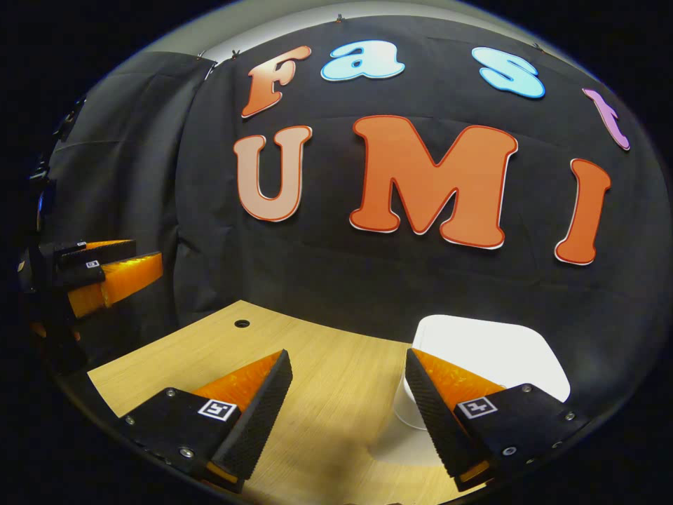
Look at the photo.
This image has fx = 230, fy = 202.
Q1. Say which is nearer to the lens: the surface at (471, 130) or the surface at (184, 336).
A1. surface at (471, 130)

Q2. Find the distance between the surface at (267, 103) and the camera. Report lengths in centimetres. Just the number.
A2. 47.4

Q3. depth of the surface at (235, 342)
Report lengths in centimetres. Just the number.
A3. 54.5

Q4. The surface at (343, 407) and the surface at (333, 379): which of them is farther from the lens?
A4. surface at (333, 379)

